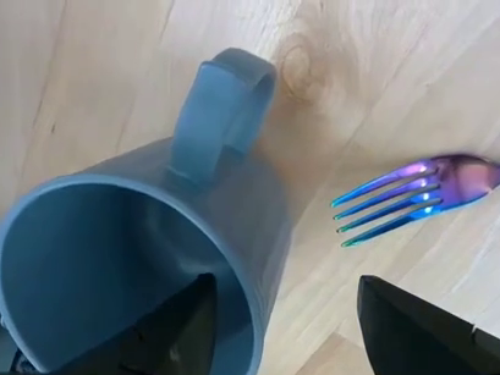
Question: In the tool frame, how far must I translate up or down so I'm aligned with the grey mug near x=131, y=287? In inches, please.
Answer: 1.3 inches down

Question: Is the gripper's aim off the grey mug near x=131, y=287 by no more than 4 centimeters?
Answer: no

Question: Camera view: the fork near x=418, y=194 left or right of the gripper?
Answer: right

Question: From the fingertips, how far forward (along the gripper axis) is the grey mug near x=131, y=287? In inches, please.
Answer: ~2.4 inches

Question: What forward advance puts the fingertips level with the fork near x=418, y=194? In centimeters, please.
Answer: ~5.9 centimeters

